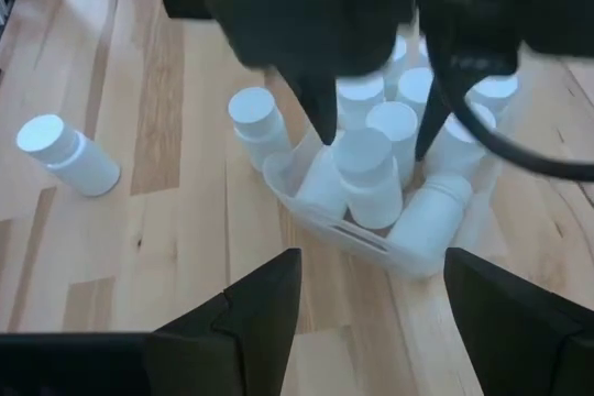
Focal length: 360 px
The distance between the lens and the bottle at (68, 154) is 28.1 cm.
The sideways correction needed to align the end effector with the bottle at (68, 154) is 22.8 cm left.
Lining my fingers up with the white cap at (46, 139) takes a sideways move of 23.5 cm left.
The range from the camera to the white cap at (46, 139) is 26.9 cm.
